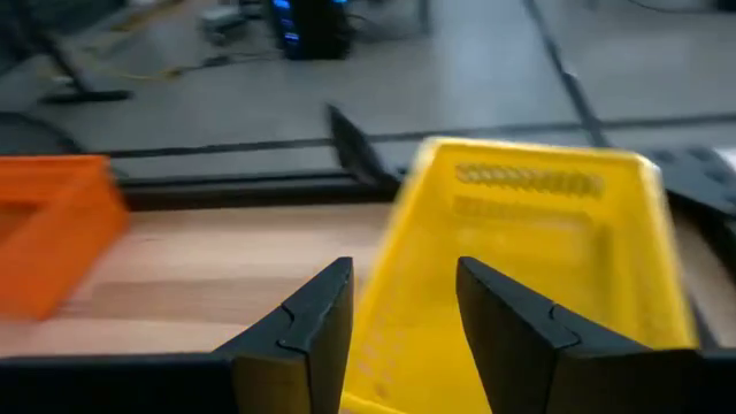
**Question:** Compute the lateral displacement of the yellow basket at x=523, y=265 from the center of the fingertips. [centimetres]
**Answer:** right 7.4

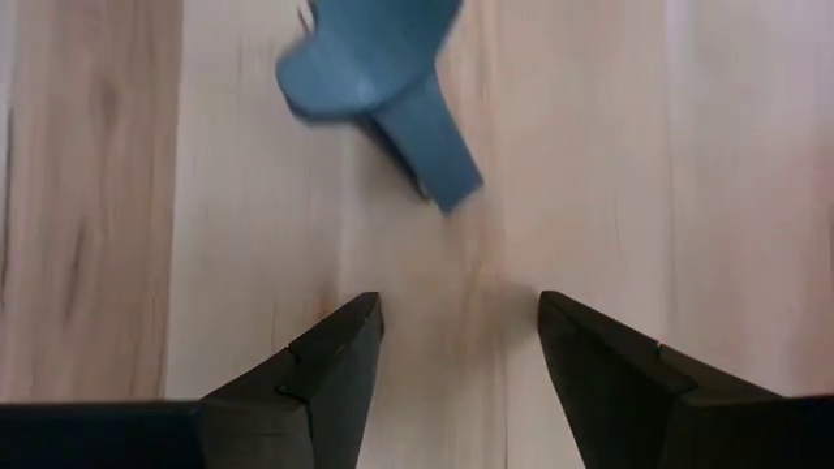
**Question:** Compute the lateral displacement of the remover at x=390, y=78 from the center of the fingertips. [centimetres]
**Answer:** left 1.9

